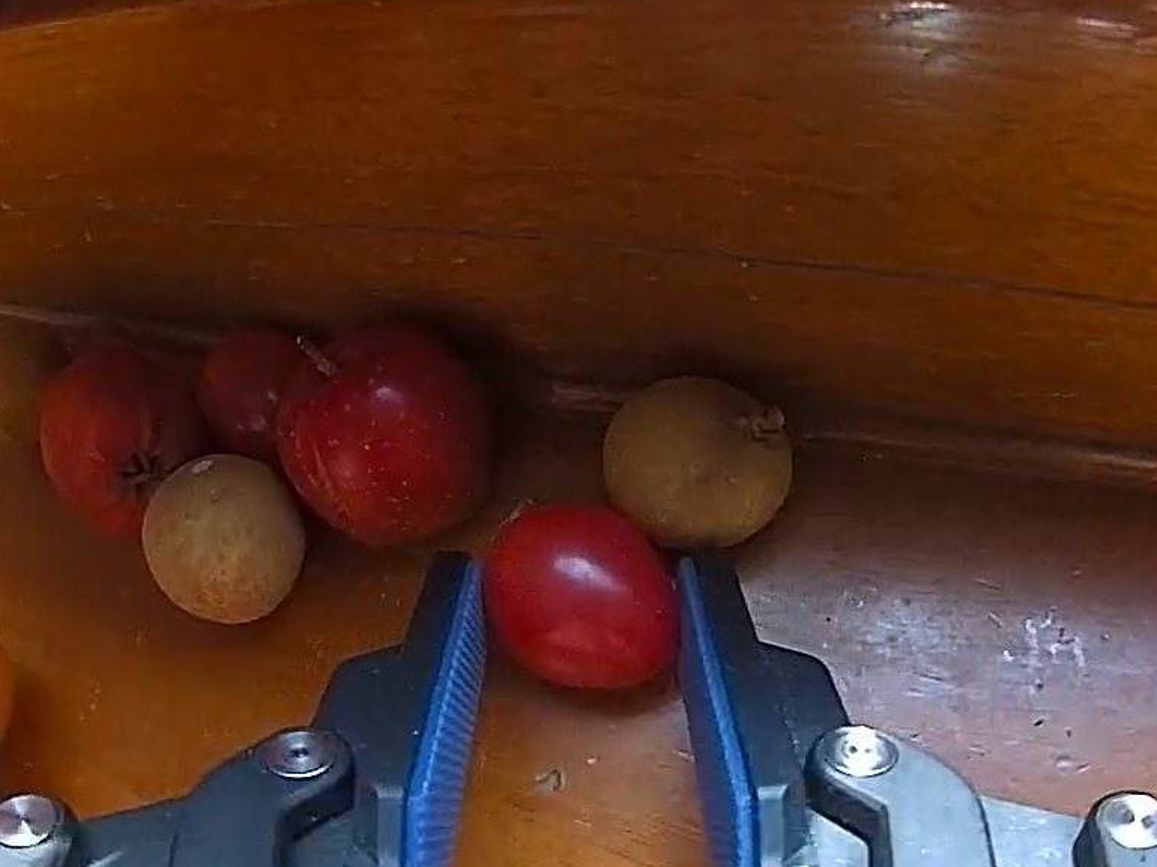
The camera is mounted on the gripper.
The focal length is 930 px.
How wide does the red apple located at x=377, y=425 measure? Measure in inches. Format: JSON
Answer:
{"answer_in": 1.2}
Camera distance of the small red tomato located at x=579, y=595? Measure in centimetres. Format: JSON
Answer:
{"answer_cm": 11.3}
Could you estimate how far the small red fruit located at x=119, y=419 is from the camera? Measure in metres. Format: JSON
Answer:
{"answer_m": 0.136}
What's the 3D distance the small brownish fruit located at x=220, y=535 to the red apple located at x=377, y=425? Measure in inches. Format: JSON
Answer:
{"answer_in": 1.2}
